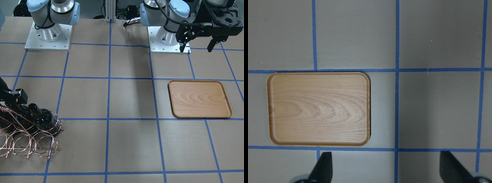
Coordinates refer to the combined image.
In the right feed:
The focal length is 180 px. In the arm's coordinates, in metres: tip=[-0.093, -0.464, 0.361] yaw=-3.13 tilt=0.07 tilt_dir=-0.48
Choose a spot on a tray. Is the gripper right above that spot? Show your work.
Tray: at (318, 109)
Spot straight below the gripper: (382, 102)
Offset right in the image ≈ -0.193 m
Offset up in the image ≈ -0.019 m
Image right, in the arm's axes = (cos(yaw), sin(yaw)) = (cos(-3.13), sin(-3.13)) = (-1.000, -0.012)
Image up, in the arm's axes = (-sin(yaw), cos(yaw)) = (0.012, -1.000)
Move = offset right × image right + offset up × image up = -0.193 × (-1.000, -0.012) + (-0.019) × (0.012, -1.000) = (0.193, 0.021) m
Target = tip + move = (-0.093, -0.464) + (0.193, 0.021) = (0.100, -0.443) m
Length of the move = √(0.193² + 0.021²) = 0.194 m
Lined up (within 0.02 m)? 0.194 ≥ 0.02, so no
